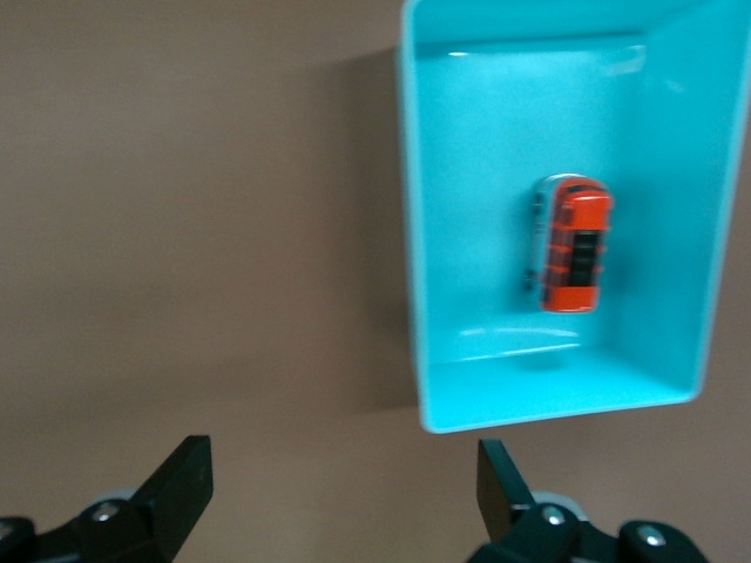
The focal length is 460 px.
Query: Sideways and up-down adjustment to point the claw at the bus (centimeters)?
Result: 18 centimetres right and 7 centimetres up.
Query: Sideways and up-down adjustment to point the claw at the box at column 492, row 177 (centimeters)?
Result: 12 centimetres right and 13 centimetres up.
Query: Along the approach direction, how far must the gripper still advance to reach the bus (centimeters)?
Result: 22 centimetres.
